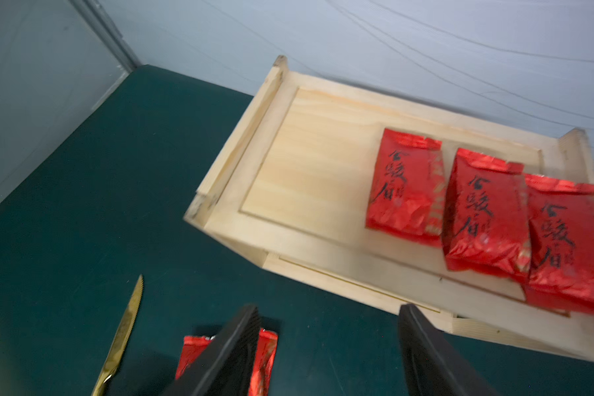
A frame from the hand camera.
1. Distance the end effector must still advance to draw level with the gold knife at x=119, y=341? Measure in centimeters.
~12.9 centimeters
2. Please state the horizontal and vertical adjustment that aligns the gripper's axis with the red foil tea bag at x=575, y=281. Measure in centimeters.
16.1 centimeters to the right and 2.4 centimeters down
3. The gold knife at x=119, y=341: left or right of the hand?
left
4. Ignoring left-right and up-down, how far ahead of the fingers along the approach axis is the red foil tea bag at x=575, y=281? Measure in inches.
~1.7 inches
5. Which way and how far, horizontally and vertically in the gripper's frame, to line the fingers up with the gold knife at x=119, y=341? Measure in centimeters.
29.2 centimeters to the left and 23.0 centimeters down
